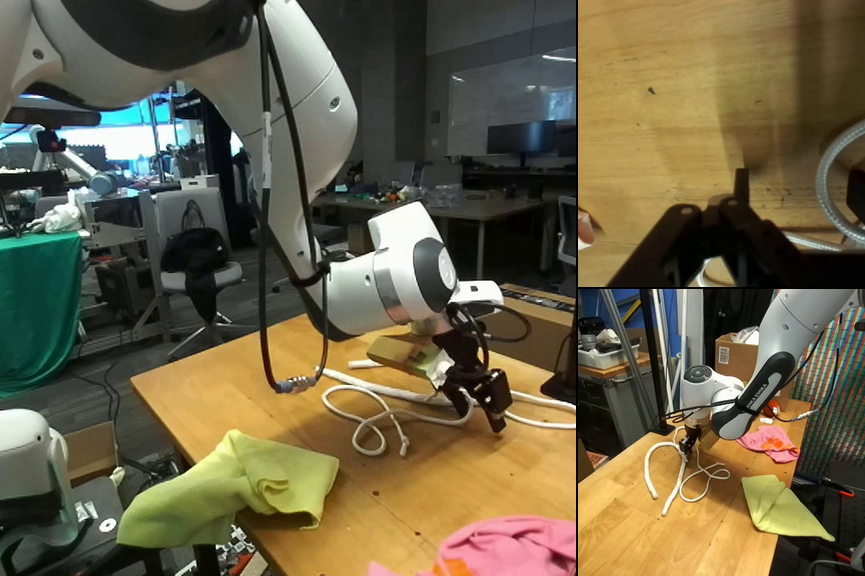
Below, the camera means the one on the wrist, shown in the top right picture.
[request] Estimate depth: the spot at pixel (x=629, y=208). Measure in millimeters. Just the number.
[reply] 243
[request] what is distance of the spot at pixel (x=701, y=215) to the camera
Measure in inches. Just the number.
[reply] 4.6
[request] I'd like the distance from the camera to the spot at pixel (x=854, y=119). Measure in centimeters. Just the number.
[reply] 14.0
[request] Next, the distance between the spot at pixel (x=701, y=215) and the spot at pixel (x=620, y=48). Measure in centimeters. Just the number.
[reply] 10.0
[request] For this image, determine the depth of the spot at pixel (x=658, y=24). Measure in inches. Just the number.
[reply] 5.7
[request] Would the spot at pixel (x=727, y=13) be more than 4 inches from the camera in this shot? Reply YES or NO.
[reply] YES.
